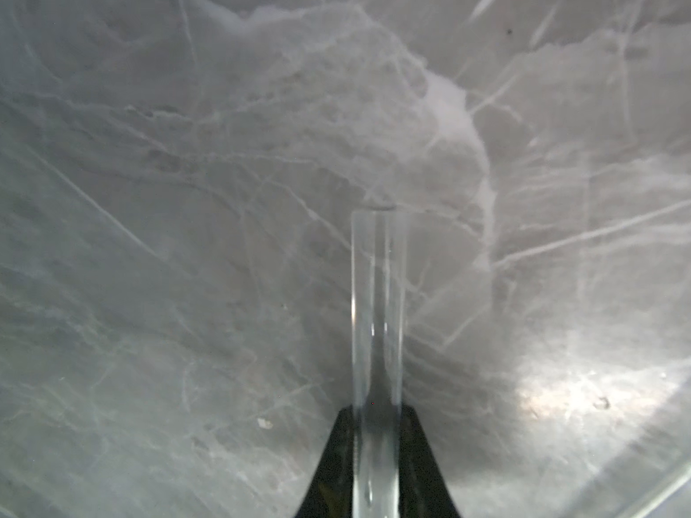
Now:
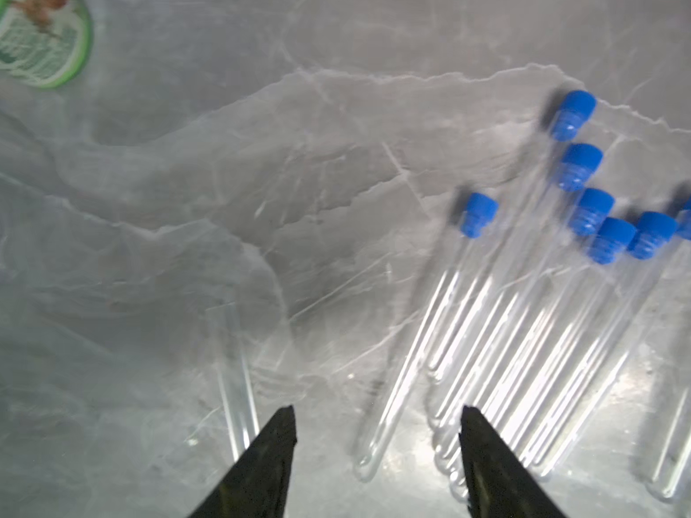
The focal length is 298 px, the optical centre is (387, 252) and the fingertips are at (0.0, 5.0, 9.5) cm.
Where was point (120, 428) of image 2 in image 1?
[149, 366]
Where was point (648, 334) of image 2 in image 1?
out of view
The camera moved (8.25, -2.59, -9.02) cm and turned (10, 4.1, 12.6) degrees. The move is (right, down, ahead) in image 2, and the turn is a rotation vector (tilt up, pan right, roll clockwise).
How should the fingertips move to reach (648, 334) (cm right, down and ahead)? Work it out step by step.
Match in image 1: out of view, so can't triangulate
Depth by eye ≈ 15.4 cm
Right of the camera ≈ 13.5 cm
Down from the camera ≈ 4.0 cm
From the fingertips = (right, down, depth) − fingertips = (13.5, 4.0, 15.4) − (0.0, 5.0, 9.5) = (13.5, -1.0, 5.9) cm
Between the fingers? no
